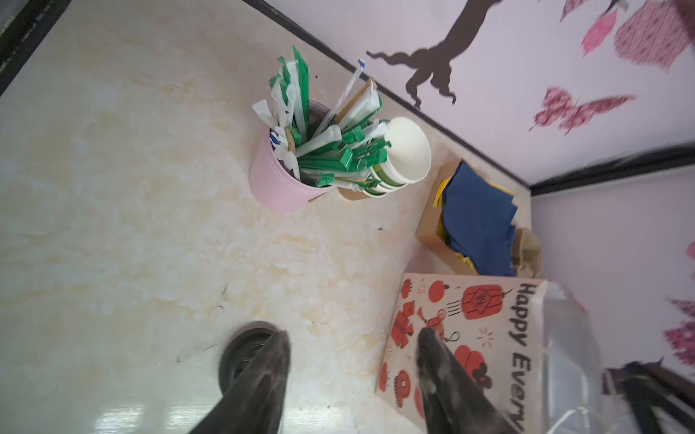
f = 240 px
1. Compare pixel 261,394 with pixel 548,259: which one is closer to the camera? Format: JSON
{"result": "pixel 261,394"}
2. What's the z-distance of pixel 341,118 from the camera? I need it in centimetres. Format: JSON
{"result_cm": 28.8}
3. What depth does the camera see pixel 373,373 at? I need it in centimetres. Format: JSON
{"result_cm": 43.6}
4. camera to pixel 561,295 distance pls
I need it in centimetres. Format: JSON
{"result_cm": 31.2}
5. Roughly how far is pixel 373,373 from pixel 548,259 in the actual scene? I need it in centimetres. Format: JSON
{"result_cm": 69.0}
